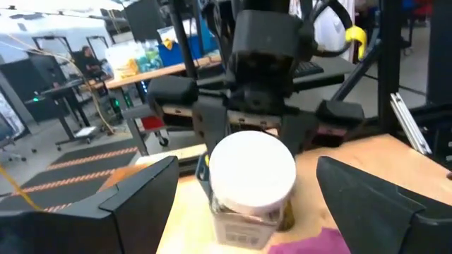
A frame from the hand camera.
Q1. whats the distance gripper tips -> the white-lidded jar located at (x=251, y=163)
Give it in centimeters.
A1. 0.8 cm

